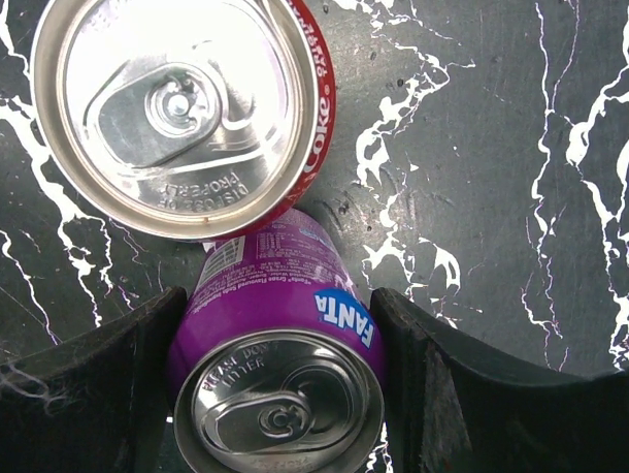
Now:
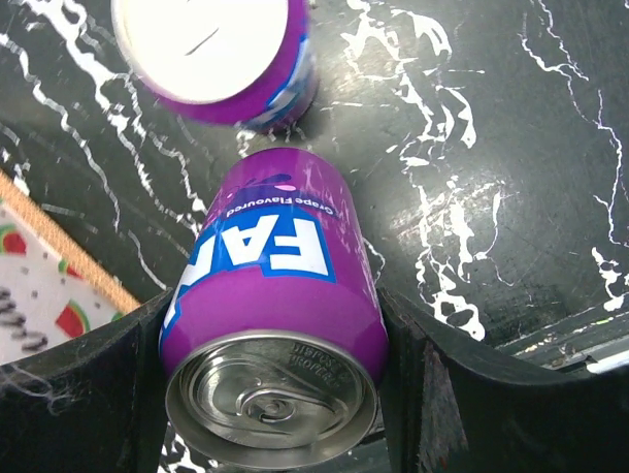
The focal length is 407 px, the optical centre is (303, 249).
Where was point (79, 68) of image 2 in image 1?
[43, 194]
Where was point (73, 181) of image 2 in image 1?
[5, 313]
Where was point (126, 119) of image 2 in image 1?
[91, 264]
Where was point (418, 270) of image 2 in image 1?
[369, 457]
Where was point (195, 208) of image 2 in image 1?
hidden
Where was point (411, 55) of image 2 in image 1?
[422, 280]
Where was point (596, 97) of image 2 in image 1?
[561, 351]
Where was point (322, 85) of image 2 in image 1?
hidden
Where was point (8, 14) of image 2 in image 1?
out of view
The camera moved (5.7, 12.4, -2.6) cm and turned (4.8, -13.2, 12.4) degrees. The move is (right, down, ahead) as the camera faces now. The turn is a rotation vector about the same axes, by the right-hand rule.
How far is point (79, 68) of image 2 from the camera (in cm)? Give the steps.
Same point in image 1: (43, 194)
Lens distortion: small
Corrected for the turn = (43, 194) rotated by (-4.8, 13.2, -12.4) degrees = (158, 274)
Shift in y = 274 − 68 = 206 px
Pixels from centre = 274 − 249 = 25 px
Depth = (focal length × move down − pixels from centre × move ahead) / shift = (407 × 12.4 − 25 × (-2.6)) / 206 = (5046.8 − (-65)) / 206 = 5111.8 / 206 = 24.8 cm
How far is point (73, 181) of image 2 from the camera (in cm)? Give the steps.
Same point in image 1: (5, 313)
Lens distortion: small
Corrected for the turn = (5, 313) rotated by (-4.8, 13.2, -12.4) degrees = (146, 386)
Shift in y = 386 − 181 = 205 px
Pixels from centre = 386 − 249 = 137 px
Depth = (focal length × move down − pixels from centre × move ahead) / shift = (407 × 12.4 − 137 × (-2.6)) / 205 = (5046.8 − (-356.2)) / 205 = 5403 / 205 = 26.4 cm
